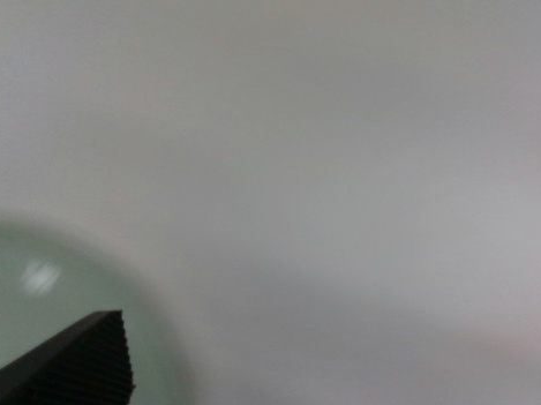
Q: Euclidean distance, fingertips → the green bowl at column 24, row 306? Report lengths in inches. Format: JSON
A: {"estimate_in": 7.0}
